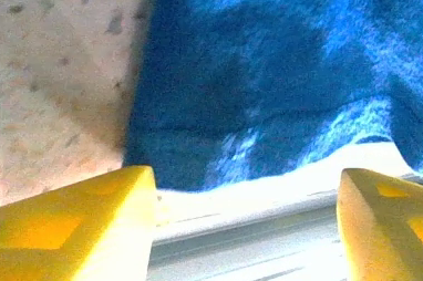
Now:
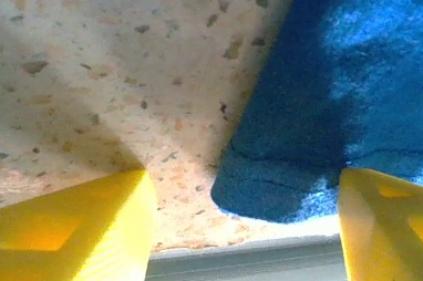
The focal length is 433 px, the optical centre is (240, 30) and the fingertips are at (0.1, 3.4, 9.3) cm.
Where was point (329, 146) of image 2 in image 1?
[225, 113]
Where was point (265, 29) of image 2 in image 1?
[143, 2]
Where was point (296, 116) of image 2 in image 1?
[187, 86]
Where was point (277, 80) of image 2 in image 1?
[164, 51]
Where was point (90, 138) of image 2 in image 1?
out of view
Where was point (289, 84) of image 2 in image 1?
[175, 55]
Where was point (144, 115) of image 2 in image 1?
[36, 99]
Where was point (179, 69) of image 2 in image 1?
[63, 48]
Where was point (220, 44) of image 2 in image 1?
[101, 20]
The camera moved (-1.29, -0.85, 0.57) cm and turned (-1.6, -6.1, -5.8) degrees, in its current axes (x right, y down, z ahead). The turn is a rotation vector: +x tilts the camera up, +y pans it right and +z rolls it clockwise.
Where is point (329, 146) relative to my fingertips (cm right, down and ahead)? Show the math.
Match in image 1: (225, 113)
Lens distortion: small
Corrected for the turn = (225, 113) rotated by (1.6, 6.1, 5.8) degrees = (263, 101)
Parallax in x = 263 - 329 = -66 px
Pixels from centre = 263 - 240 = 23 px
Depth = (focal length × move right - pixels from centre × move ahead) / parallax = (433 × (-1.29) - 23 × 0.57) / (-66) = (-558.57 - 13.11) / (-66) = -571.68 / (-66) = 8.7 cm
Right of the camera = (x - centre x) × depth / focal length = (329 - 240) × 8.7 / 433 = 1.8 cm
Down from the camera = (y - centre y) × depth / focal length = (146 - 30) × 8.7 / 433 = 2.3 cm
Offset = (right, down, depth) - fingertips = (1.8, 2.3, 8.7) - (0.1, 3.4, 9.3) = (1.7, -1.1, -0.6) cm
Would the fingertips close on that exact spot? maybe
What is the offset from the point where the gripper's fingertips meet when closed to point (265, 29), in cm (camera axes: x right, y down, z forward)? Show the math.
Match in image 1: (143, 2)
Lens distortion: small
Corrected for the turn = (143, 2) rotated by (1.6, 6.1, 5.8) degrees = (194, -17)
Parallax in x = 194 - 265 = -71 px
Pixels from centre = 194 - 240 = -46 px
Depth = (focal length × move right - pixels from centre × move ahead) / parallax = (433 × (-1.29) - (-46) × 0.57) / (-71) = (-558.57 - (-26.22)) / (-71) = -532.35 / (-71) = 7.5 cm
Right of the camera = (x - centre x) × depth / focal length = (265 - 240) × 7.5 / 433 = 0.4 cm
Down from the camera = (y - centre y) × depth / focal length = (29 - 30) × 7.5 / 433 = 0.0 cm
Offset = (right, down, depth) - fingertips = (0.4, 0.0, 7.5) - (0.1, 3.4, 9.3) = (0.3, -3.4, -1.8) cm
Would the fingertips close on that exact spot? no
